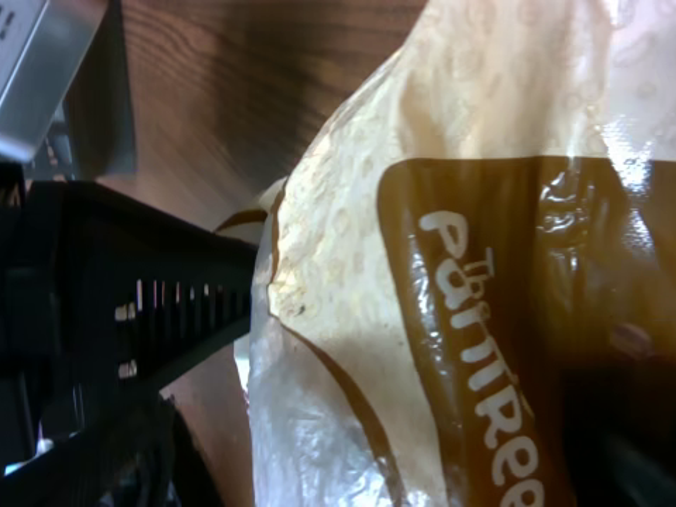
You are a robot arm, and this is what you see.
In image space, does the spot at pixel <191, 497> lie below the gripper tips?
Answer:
Yes.
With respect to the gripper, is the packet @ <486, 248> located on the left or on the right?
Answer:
Right.
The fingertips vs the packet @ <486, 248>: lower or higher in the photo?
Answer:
Lower.
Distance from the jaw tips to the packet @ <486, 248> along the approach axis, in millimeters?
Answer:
About 8 mm.
